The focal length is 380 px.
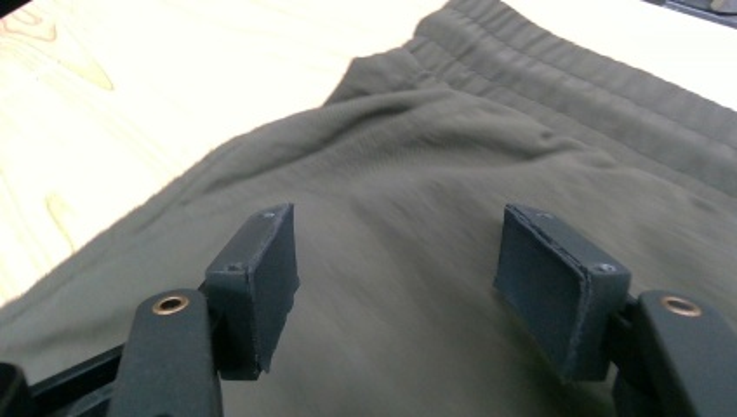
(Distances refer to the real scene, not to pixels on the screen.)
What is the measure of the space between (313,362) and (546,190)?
0.288 feet

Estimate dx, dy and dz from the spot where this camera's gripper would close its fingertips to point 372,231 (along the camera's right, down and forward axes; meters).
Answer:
(-0.007, -0.001, 0.006)

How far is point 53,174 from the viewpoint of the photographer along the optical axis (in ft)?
0.564

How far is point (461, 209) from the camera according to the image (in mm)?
114

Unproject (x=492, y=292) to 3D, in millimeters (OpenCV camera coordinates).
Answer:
(33, 22, 98)

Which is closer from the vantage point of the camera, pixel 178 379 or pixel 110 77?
pixel 178 379

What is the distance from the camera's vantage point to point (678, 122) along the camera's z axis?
140 mm

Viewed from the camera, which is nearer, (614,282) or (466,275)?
(614,282)

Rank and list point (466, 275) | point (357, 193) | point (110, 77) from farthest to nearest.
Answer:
point (110, 77), point (357, 193), point (466, 275)

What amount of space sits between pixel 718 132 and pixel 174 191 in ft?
0.683

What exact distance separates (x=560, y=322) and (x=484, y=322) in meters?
0.023

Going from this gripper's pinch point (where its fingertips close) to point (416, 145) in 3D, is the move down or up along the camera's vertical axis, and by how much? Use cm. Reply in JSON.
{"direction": "up", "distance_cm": 3.3}

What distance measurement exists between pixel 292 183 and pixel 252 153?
0.025 meters

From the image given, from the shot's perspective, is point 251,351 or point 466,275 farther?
point 466,275

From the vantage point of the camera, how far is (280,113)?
6.71 inches

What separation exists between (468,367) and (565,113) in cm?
10.5

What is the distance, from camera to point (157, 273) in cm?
12.5

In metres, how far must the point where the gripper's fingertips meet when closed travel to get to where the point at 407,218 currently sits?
0.008

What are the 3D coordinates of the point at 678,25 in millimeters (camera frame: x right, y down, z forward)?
(137, -81, 165)

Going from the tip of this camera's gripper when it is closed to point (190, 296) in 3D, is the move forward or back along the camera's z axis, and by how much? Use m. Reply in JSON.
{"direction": "back", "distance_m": 0.044}

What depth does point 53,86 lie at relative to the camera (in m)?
0.202

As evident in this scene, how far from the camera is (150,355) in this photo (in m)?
0.056

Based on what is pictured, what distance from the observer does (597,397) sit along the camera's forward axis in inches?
3.40

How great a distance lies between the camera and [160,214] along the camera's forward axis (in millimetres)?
151

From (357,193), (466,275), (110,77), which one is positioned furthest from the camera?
(110,77)

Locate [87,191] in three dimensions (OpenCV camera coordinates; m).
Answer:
(-0.122, -0.008, 0.164)

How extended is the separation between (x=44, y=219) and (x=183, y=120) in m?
0.071
